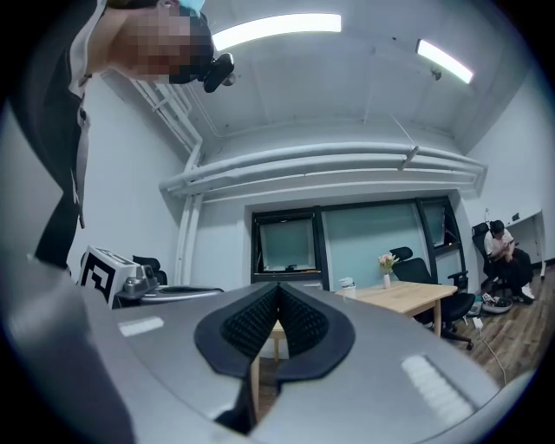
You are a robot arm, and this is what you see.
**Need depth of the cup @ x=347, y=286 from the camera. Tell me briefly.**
Close to 0.73 m.

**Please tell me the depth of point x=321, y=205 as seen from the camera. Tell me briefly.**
It's 1.81 m away.

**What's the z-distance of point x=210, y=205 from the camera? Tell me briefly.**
Around 1.83 m.

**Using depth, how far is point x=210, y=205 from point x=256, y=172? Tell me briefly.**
Estimated: 0.95 m.

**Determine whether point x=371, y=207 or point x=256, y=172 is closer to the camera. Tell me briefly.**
Point x=256, y=172.

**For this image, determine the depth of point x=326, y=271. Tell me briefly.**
The camera is 1.50 m from point x=326, y=271.

